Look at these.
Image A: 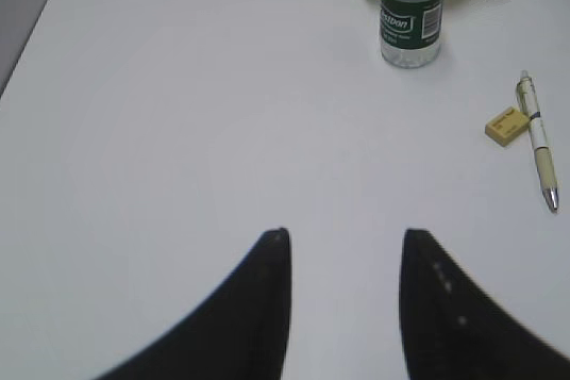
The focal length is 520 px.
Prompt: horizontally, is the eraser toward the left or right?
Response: Right

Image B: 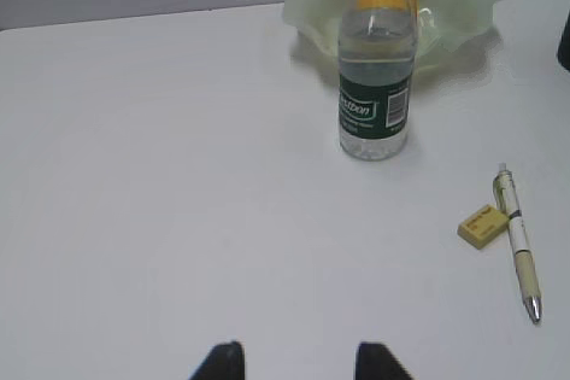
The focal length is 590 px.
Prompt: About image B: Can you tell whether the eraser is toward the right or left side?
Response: Right

